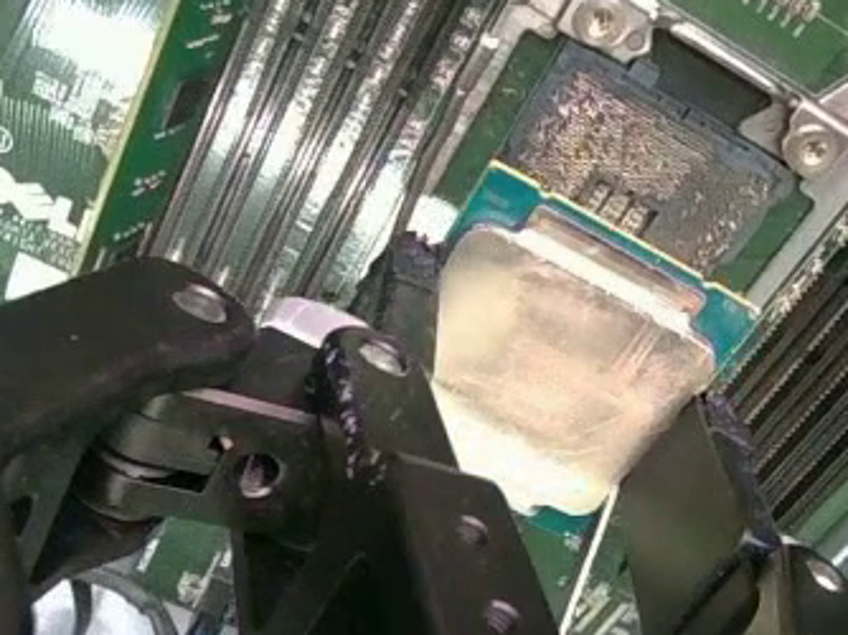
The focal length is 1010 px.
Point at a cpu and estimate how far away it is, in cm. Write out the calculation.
Location: (564, 346)
Endpoints: (437, 293), (664, 423)
Apparent size = √((664 − 437)² + (423 − 293)²) = 262 px
Physical size ≈ 4.0 cm
Distance = focal length × physical size ÷ apparent size = 1010 × 4.0 ÷ 262 = 15.4 cm
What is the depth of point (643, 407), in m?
0.151
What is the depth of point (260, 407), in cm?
10.4
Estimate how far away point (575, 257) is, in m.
0.138
